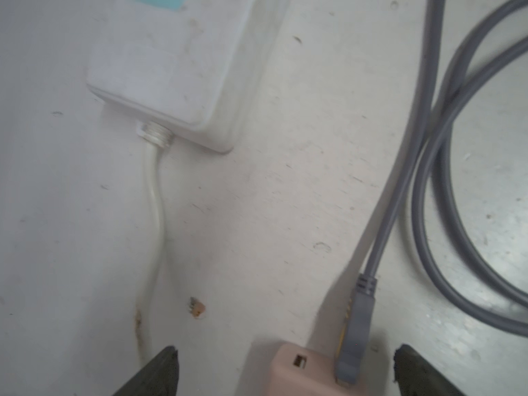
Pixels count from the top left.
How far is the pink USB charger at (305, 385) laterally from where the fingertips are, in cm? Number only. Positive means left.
-1.1
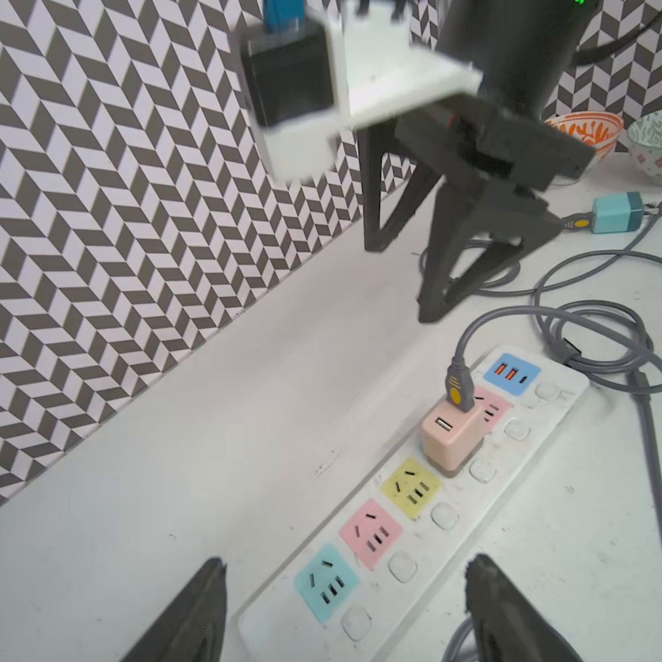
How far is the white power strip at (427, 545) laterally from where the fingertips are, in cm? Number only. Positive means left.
-6.8
